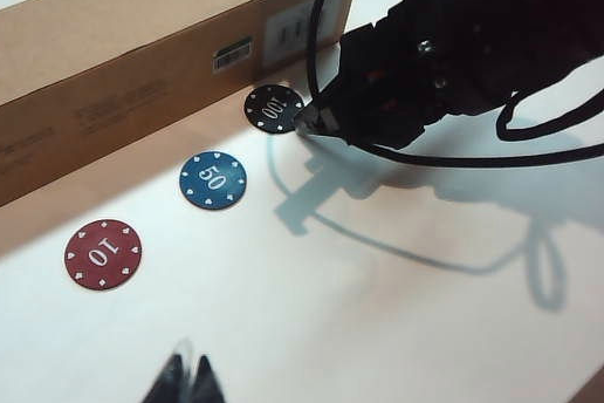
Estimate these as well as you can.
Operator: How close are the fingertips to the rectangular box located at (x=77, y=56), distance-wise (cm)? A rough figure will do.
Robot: 20 centimeters
